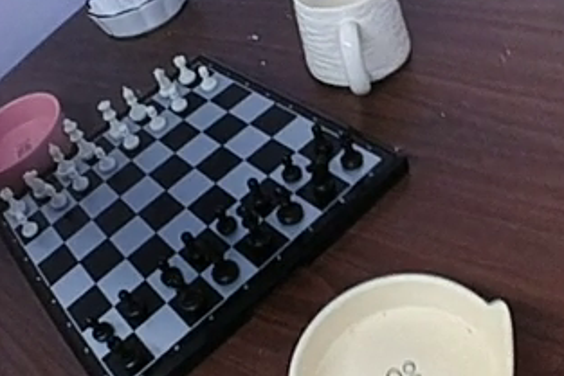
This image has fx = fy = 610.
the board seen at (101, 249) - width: 27.3 cm.
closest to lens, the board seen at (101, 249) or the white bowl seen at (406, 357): The white bowl.
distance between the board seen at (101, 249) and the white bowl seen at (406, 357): 25.8 cm.
